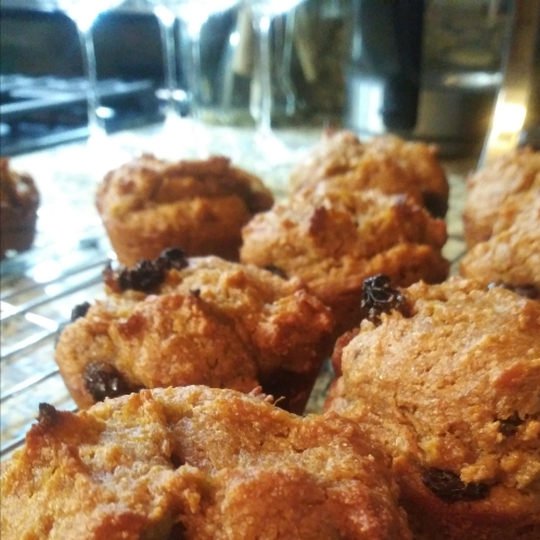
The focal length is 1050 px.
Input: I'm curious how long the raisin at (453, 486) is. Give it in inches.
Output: 0.6
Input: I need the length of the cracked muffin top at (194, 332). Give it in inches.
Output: 2.7
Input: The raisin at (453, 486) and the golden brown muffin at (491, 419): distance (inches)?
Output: 0.7
